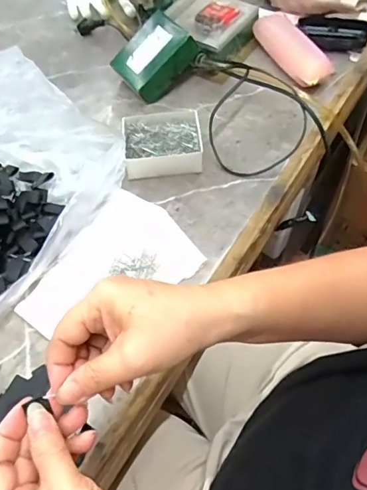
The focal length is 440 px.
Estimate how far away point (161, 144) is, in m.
0.564
